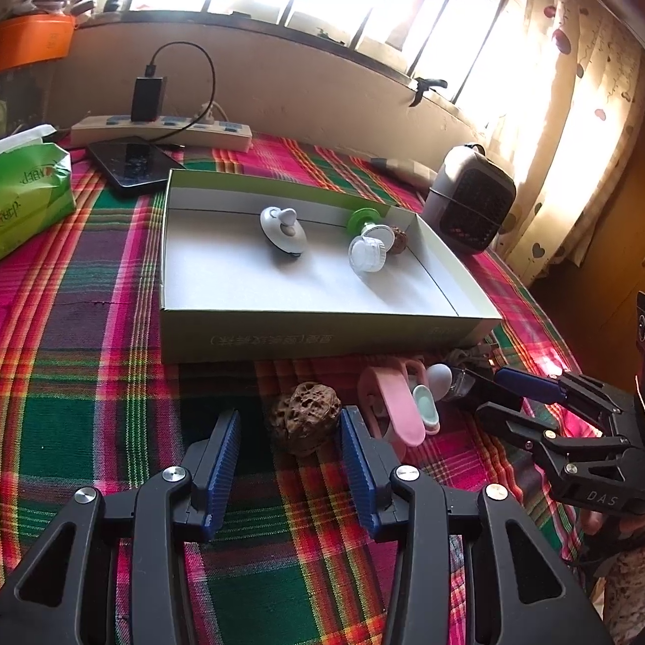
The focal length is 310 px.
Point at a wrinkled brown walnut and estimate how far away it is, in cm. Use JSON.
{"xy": [303, 418], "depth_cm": 11.3}
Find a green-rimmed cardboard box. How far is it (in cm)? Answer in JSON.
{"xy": [314, 343], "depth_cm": 15.0}
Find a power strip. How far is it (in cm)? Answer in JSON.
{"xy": [161, 132], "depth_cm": 30.0}
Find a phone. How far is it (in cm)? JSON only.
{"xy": [136, 161], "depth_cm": 24.1}
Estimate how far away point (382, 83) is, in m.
0.423
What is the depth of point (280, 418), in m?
0.117
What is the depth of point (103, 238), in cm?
17.4
